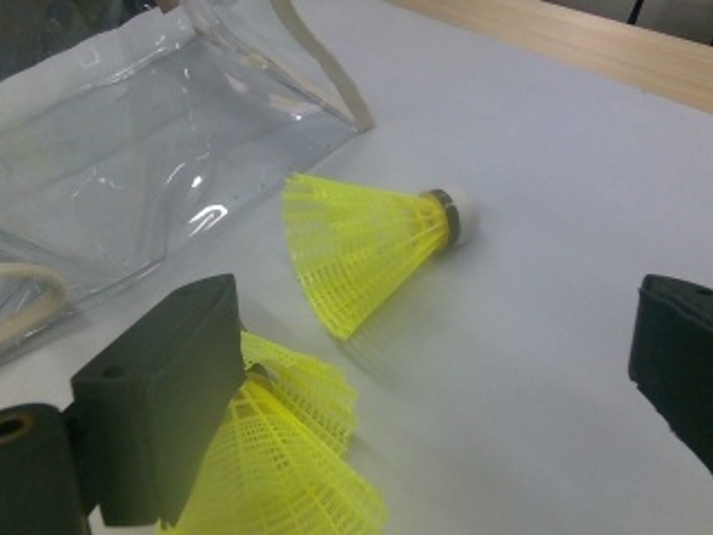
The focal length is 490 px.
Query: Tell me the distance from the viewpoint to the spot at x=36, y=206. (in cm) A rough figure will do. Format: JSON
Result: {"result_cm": 29}
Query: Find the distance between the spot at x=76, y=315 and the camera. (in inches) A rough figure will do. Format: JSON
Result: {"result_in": 9}
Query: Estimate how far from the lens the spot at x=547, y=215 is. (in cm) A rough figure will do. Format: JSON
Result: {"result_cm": 22}
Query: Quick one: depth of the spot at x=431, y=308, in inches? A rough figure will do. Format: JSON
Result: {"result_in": 8}
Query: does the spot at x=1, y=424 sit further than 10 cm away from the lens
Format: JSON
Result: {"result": false}
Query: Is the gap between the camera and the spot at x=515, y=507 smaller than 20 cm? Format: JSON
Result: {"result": true}
